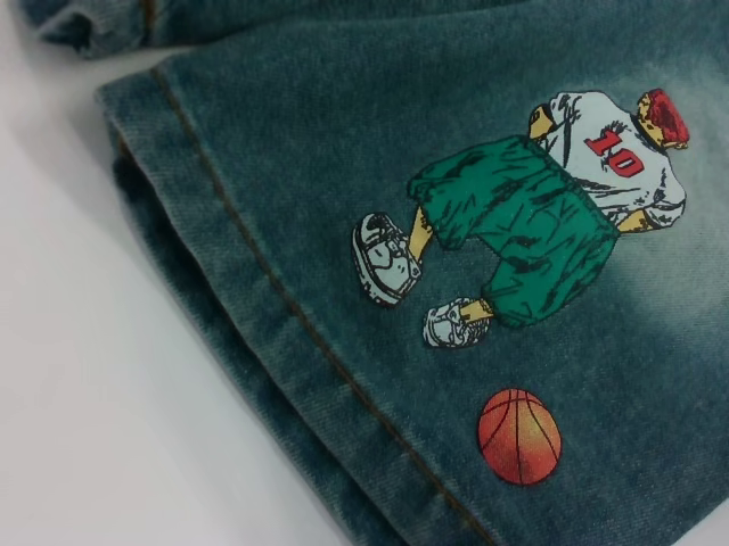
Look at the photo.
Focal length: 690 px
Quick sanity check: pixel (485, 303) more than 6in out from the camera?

yes

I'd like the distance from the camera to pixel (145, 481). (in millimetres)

~162mm

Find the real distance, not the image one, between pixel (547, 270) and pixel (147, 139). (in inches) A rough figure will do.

~5in

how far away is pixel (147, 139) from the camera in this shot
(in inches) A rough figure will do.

~7in

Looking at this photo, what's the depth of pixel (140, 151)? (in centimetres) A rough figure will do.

~18cm

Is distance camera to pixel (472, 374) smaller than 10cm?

no

